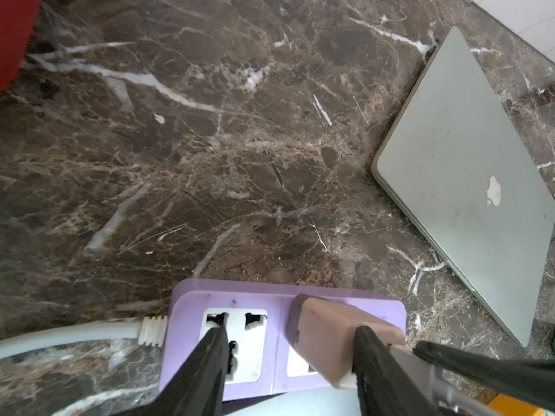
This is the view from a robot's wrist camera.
How far into the scene is pixel (384, 290), counting from the camera? Round it. -> 8 inches
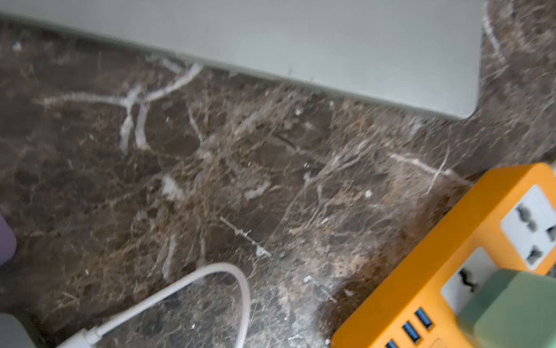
How far into the scene is pixel (271, 46), counting from the camera? Round it. -> 7 inches
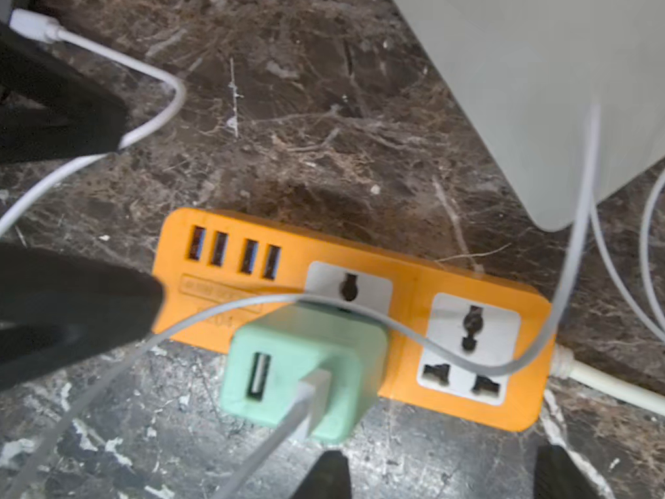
How far into the scene is pixel (592, 297), counting from the camera? Round it. -> 7 inches
